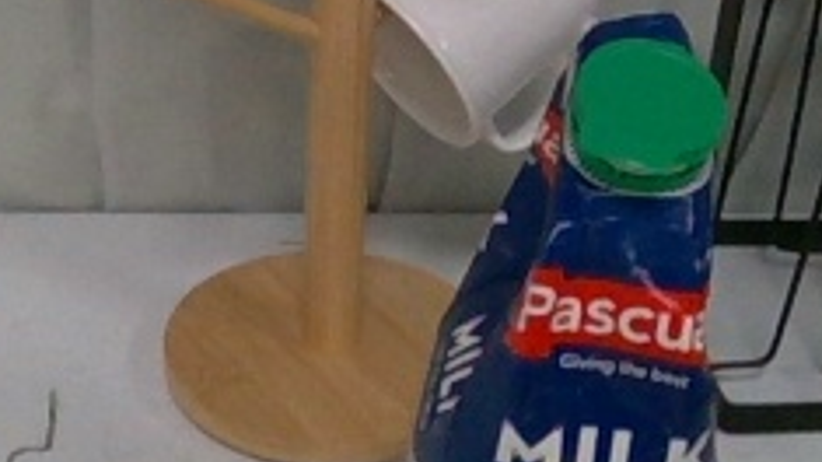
the green cap at pixel (648, 110) span across: 3 centimeters.
camera-to-green cap at pixel (648, 110) distance: 27 centimeters.
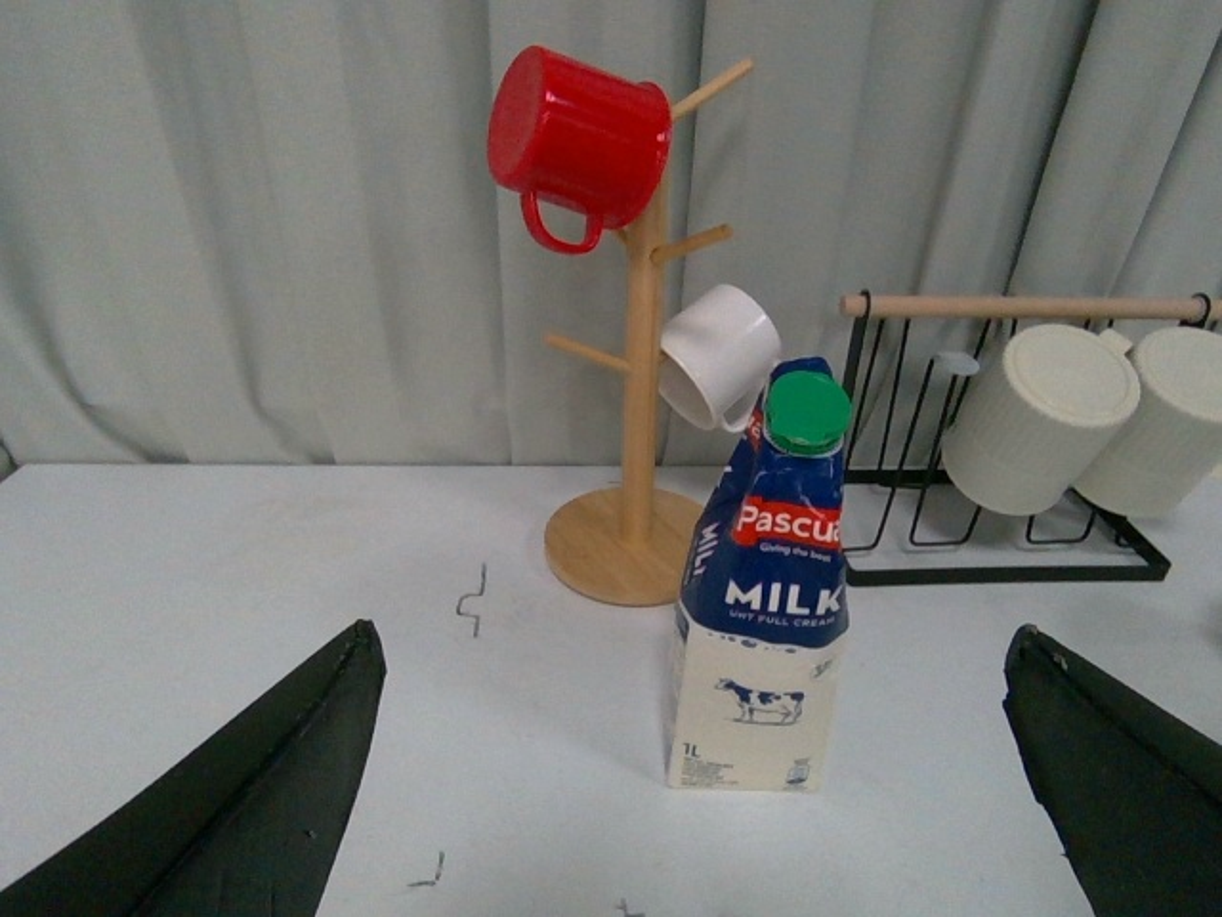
the cup at pixel (579, 134) span across: 9 centimeters.
camera-to-small white mug at pixel (1041, 411) distance: 41 centimeters.
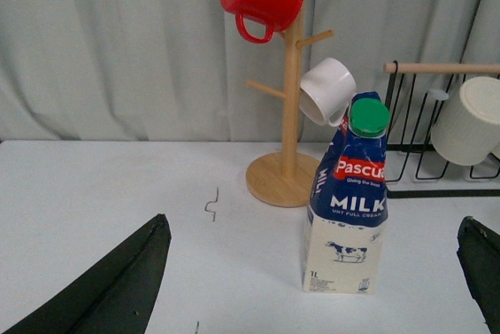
camera-to-small white mug at pixel (479, 116) distance: 41 centimeters.
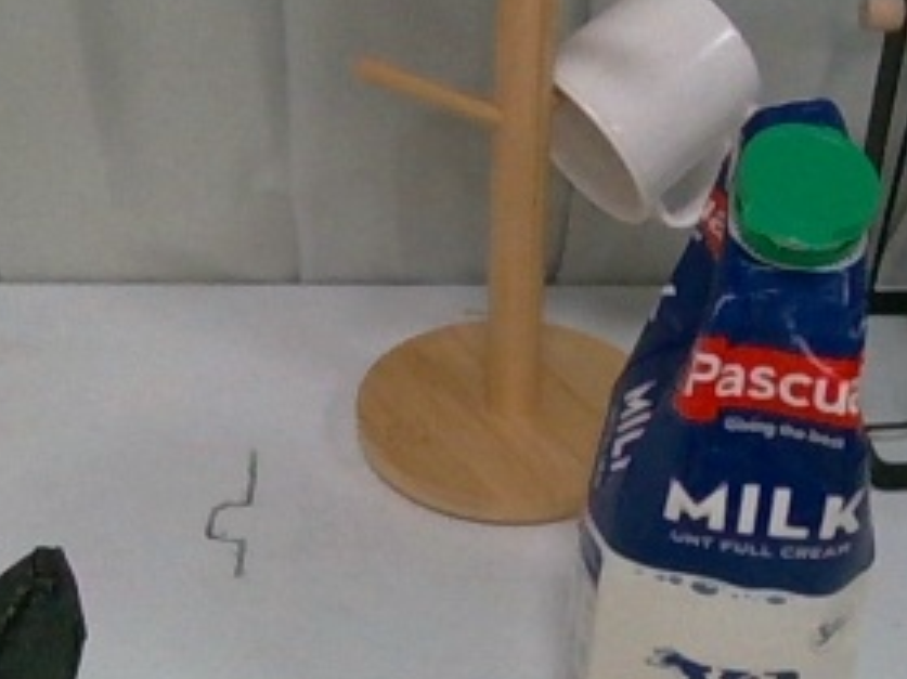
camera-to-green cap at pixel (804, 177) distance: 28 centimeters.
